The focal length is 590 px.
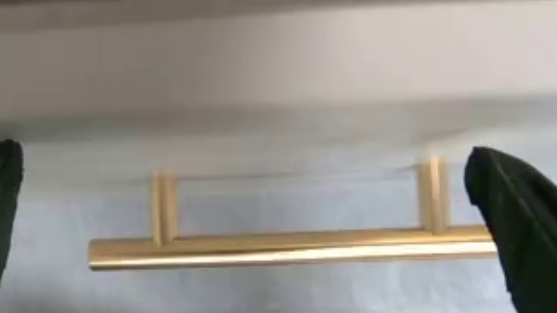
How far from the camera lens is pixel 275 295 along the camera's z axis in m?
0.28

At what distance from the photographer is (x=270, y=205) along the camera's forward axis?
27.7 centimetres

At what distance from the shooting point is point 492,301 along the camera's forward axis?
0.28 metres

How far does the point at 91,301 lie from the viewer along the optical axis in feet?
0.88

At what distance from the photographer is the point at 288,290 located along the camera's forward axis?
27.6cm
